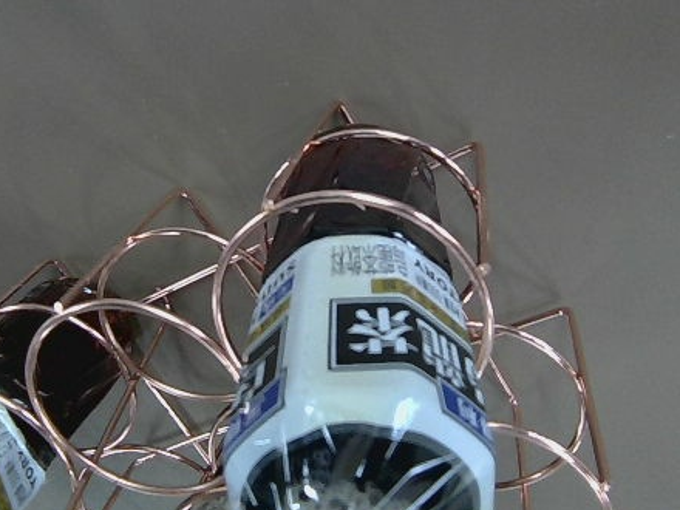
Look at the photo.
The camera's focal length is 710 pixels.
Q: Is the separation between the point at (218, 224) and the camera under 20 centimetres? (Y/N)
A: N
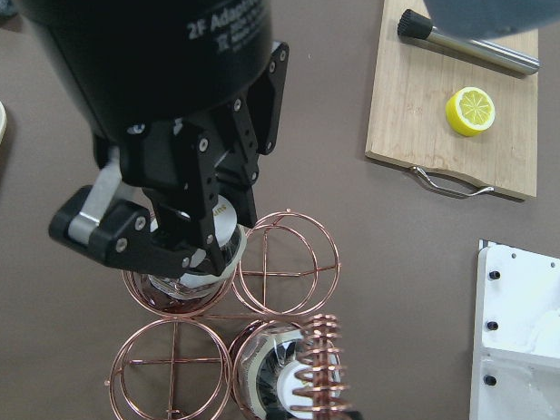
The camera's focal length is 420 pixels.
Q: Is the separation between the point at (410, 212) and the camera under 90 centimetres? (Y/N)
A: Y
